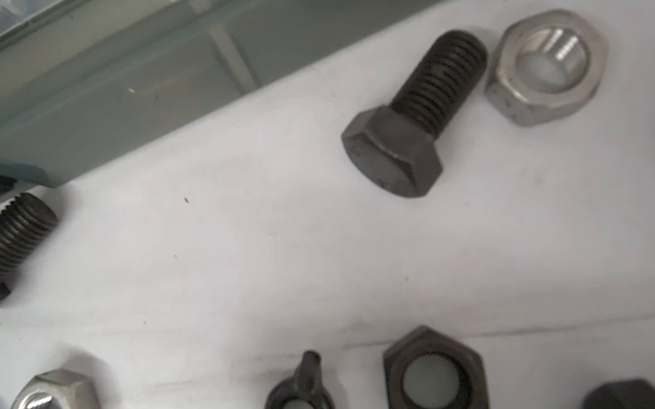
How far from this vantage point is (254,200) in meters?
0.131

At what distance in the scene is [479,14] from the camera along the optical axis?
0.133m

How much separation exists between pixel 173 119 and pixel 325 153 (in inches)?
1.90

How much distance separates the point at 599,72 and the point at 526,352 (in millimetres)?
68

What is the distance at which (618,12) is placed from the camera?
0.424 feet

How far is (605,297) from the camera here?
0.388 ft

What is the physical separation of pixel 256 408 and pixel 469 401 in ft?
0.191

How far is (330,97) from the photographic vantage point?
0.438 feet

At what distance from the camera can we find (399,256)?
0.124 metres

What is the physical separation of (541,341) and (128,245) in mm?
124

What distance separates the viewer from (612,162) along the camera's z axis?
123mm

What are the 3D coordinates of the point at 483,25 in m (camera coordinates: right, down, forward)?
(0.044, -0.048, 0.132)

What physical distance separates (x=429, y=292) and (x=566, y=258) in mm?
35

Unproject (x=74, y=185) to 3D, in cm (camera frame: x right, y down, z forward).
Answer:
(-9.0, -0.6, 13.8)

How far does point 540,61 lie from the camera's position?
0.394 feet

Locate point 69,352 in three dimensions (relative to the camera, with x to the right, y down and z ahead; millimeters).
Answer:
(-87, 47, 129)

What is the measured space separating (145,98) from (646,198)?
0.132m

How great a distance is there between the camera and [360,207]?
128 mm
